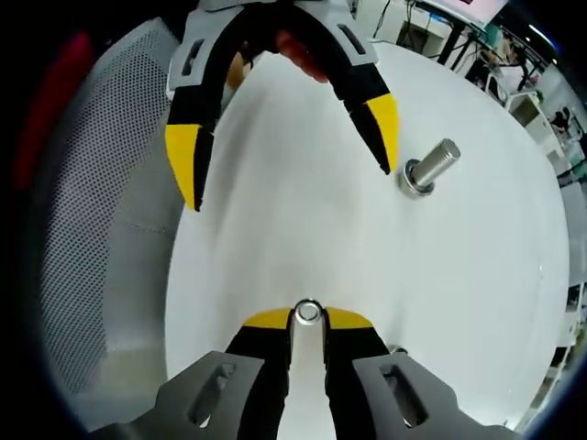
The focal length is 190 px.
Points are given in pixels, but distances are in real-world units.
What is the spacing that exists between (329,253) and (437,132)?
21.3cm

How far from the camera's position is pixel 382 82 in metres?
0.084

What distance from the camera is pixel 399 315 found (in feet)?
0.449

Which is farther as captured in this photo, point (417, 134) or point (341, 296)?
point (417, 134)

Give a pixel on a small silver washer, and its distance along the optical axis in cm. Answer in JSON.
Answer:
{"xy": [307, 313], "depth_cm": 12.8}

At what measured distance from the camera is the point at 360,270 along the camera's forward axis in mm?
147

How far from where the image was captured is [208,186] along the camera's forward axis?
166mm

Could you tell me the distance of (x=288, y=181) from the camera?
166 millimetres

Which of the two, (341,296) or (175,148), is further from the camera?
(341,296)

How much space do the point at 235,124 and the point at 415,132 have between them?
0.207 m

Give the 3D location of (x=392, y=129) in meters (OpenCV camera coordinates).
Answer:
(0.053, -0.055, 0.095)

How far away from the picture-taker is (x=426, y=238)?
15.3 cm

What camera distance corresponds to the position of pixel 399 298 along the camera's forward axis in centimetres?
14.0

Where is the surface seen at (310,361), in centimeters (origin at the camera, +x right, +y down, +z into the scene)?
(0.8, 11.1, 12.9)

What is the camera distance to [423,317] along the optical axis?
5.32 inches

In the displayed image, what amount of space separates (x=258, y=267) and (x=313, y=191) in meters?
0.078

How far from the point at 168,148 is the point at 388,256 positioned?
0.566 feet

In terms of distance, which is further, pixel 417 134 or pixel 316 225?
pixel 417 134
